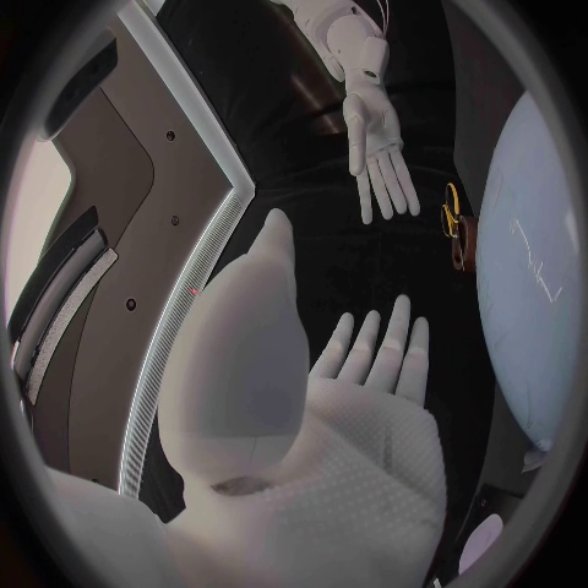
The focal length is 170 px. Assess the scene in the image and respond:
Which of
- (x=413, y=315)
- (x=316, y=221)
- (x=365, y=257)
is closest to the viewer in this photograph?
(x=413, y=315)

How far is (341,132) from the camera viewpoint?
3.194ft

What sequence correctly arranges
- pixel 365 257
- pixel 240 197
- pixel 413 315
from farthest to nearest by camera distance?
pixel 240 197 > pixel 365 257 > pixel 413 315

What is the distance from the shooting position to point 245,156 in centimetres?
131.6

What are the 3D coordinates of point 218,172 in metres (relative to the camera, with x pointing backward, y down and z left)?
(-1.196, -0.846, 0.666)

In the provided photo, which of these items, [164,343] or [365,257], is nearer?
[365,257]

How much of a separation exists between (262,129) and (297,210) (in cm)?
65.3

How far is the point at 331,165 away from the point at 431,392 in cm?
133.5

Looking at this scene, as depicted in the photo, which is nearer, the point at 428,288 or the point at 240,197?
the point at 428,288

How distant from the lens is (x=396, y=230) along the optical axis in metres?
0.73

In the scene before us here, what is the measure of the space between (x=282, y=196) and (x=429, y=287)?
3.886 feet

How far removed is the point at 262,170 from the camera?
1.41 meters

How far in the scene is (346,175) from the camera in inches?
41.11

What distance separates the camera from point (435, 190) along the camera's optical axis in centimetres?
68.3

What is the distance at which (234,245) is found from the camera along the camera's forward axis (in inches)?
52.27

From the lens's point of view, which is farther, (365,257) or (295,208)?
(295,208)

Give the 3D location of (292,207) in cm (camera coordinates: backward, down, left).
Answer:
(-117.5, -51.9, 2.8)

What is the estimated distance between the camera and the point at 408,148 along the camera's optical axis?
2.734ft

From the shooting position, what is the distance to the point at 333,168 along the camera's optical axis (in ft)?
3.72

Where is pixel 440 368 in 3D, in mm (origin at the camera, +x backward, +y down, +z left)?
(-438, 211, -517)

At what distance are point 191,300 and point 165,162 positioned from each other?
0.88 m

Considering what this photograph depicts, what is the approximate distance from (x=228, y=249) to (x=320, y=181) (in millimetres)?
878

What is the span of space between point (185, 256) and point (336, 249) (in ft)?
3.63
